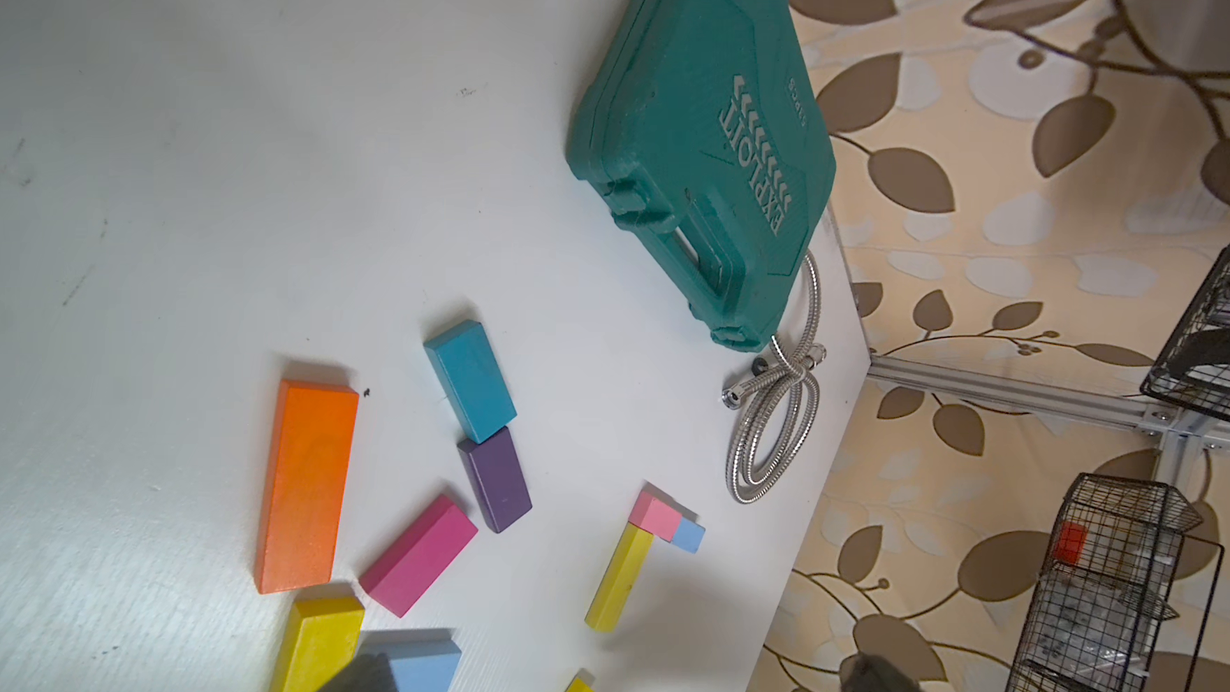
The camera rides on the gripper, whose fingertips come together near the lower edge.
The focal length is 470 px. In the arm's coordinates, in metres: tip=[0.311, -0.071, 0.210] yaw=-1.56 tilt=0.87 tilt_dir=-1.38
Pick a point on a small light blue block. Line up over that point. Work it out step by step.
Small light blue block: pixel (462, 358)
Spot straight below the gripper: (312, 444)
Error right in the picture ≈ 0.075 m
Error up in the picture ≈ 0.023 m
Picture right, in the arm's axes = (cos(yaw), sin(yaw)) = (cos(-1.56), sin(-1.56)) = (0.011, -1.000)
Picture up, in the arm's axes = (-sin(yaw), cos(yaw)) = (1.000, 0.011)
Move = error right * picture right + error up * picture up = 0.075 * (0.011, -1.000) + 0.023 * (1.000, 0.011) = (0.024, -0.075) m
Target = tip + move = (0.311, -0.071) + (0.024, -0.075) = (0.335, -0.146) m
Length of the move = sqrt(0.024^2 + (-0.075)^2) = 0.079 m
Lined up before the move (within 0.02 m)? 0.079 >= 0.02, so no
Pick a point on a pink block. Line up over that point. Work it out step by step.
Pink block: pixel (397, 580)
Spot straight below the gripper: (312, 444)
Error right in the picture ≈ 0.025 m
Error up in the picture ≈ -0.083 m
Picture right, in the arm's axes = (cos(yaw), sin(yaw)) = (cos(-1.56), sin(-1.56)) = (0.011, -1.000)
Picture up, in the arm's axes = (-sin(yaw), cos(yaw)) = (1.000, 0.011)
Move = error right * picture right + error up * picture up = 0.025 * (0.011, -1.000) + (-0.083) * (1.000, 0.011) = (-0.083, -0.026) m
Target = tip + move = (0.311, -0.071) + (-0.083, -0.026) = (0.228, -0.097) m
Length of the move = sqrt((-0.083)^2 + (-0.026)^2) = 0.087 m
Lined up before the move (within 0.02 m)? 0.087 >= 0.02, so no
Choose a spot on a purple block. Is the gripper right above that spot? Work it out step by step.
Purple block: pixel (490, 458)
Spot straight below the gripper: (312, 444)
Error right in the picture ≈ 0.088 m
Error up in the picture ≈ -0.036 m
Picture right, in the arm's axes = (cos(yaw), sin(yaw)) = (cos(-1.56), sin(-1.56)) = (0.011, -1.000)
Picture up, in the arm's axes = (-sin(yaw), cos(yaw)) = (1.000, 0.011)
Move = error right * picture right + error up * picture up = 0.088 * (0.011, -1.000) + (-0.036) * (1.000, 0.011) = (-0.035, -0.088) m
Target = tip + move = (0.311, -0.071) + (-0.035, -0.088) = (0.276, -0.159) m
Length of the move = sqrt((-0.035)^2 + (-0.088)^2) = 0.095 m
Lined up (within 0.02 m)? 0.095 >= 0.02, so no
